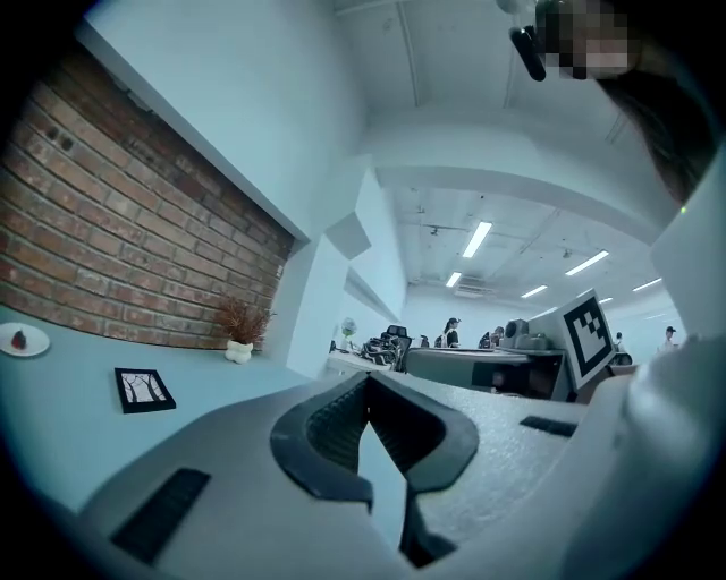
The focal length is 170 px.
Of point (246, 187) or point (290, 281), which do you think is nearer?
point (246, 187)

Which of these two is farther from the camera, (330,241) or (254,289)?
(330,241)

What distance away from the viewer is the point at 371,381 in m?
0.094

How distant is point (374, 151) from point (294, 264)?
1.126m

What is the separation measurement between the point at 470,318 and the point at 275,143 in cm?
491.6

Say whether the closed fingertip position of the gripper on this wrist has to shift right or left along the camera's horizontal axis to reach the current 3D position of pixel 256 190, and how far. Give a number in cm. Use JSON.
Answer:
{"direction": "left", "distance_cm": 43.6}

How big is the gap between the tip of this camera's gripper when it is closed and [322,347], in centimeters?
106.0

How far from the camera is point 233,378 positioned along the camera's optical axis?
42.6cm

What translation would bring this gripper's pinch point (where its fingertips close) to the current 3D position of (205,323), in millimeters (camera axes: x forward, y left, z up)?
(433, 647, -88)

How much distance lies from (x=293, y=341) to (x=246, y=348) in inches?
9.98

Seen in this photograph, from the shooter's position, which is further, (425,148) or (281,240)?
(425,148)

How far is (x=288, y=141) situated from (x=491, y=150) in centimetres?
135.7

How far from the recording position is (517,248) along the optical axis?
2615 mm

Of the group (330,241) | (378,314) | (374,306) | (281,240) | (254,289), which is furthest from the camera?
(378,314)

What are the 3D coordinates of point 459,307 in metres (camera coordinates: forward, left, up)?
(4.210, -2.537, -0.509)

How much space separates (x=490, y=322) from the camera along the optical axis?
3.892 metres

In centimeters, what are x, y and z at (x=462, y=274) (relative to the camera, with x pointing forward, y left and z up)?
(419.0, -259.1, 36.5)

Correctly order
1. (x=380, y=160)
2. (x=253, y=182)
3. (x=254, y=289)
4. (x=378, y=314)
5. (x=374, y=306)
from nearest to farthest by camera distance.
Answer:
1. (x=253, y=182)
2. (x=254, y=289)
3. (x=380, y=160)
4. (x=374, y=306)
5. (x=378, y=314)

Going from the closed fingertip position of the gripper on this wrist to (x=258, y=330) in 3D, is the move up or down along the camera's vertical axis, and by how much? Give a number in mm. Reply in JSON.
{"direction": "down", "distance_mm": 118}

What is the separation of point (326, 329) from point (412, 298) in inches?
150.34

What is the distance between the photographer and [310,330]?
94.0cm

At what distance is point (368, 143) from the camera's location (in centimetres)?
123.6

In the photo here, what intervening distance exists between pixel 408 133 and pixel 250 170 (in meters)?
1.350

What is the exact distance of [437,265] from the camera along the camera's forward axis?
416.2 centimetres

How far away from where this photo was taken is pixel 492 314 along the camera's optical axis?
3926mm

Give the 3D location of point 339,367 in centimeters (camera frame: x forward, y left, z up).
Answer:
(116.2, 17.6, -57.0)

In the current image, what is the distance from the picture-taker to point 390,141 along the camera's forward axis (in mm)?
1166
